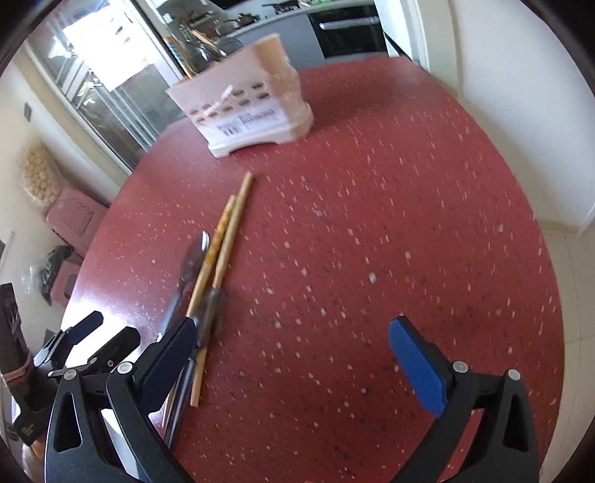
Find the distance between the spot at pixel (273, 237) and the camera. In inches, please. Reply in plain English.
Measured from the camera, the spot at pixel (273, 237) is 7.5 in away.

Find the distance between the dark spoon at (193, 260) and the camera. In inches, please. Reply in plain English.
Measured from the camera, the dark spoon at (193, 260) is 7.8 in away.

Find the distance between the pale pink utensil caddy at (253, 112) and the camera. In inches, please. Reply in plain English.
Measured from the camera, the pale pink utensil caddy at (253, 112) is 9.0 in away.

